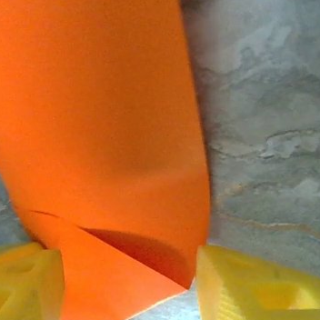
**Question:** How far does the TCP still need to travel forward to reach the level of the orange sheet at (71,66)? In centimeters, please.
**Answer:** The orange sheet at (71,66): 3 cm.

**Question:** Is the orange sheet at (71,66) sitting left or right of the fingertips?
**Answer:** Left, that's it.

